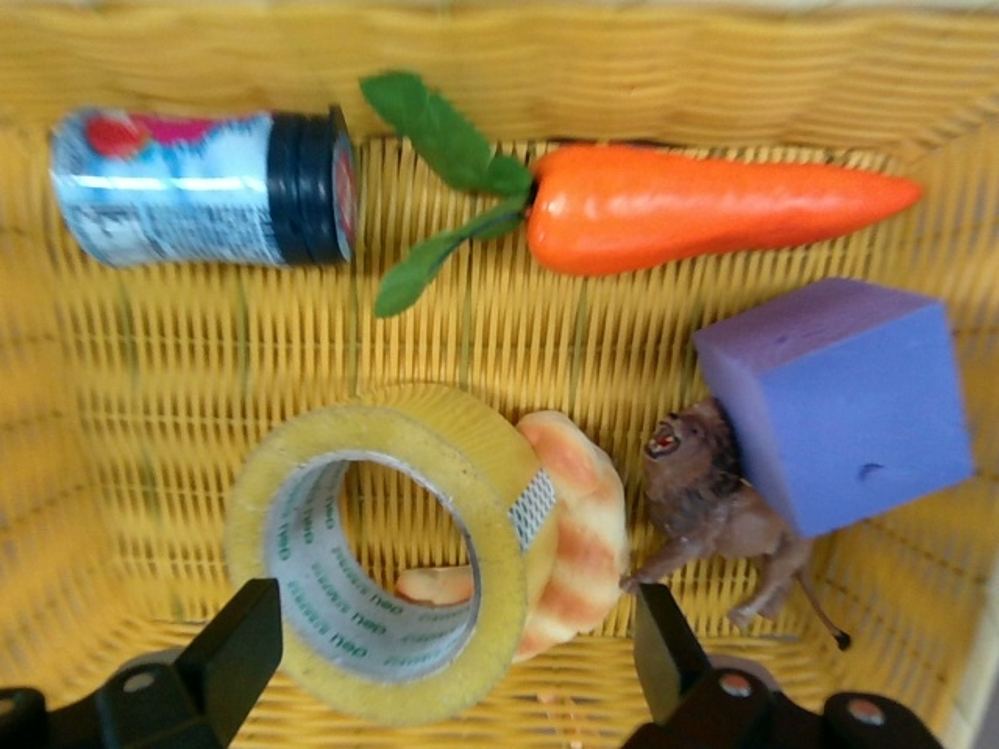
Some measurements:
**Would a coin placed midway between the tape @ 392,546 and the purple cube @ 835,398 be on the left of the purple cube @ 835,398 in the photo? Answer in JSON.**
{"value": "yes"}

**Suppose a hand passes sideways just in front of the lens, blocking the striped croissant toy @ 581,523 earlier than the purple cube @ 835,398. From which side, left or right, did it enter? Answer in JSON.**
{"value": "left"}

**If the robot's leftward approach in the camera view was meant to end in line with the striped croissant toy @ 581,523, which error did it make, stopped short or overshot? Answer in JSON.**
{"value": "overshot"}

